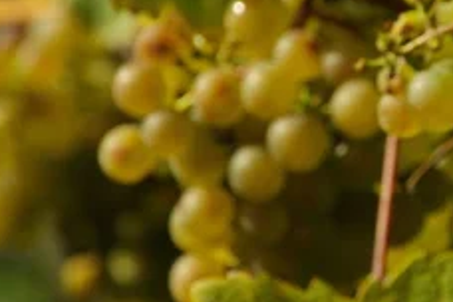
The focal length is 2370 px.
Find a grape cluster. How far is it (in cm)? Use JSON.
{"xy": [259, 142], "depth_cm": 55.8}
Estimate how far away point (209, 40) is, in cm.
56.0
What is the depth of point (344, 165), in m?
0.56
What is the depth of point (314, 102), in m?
0.55
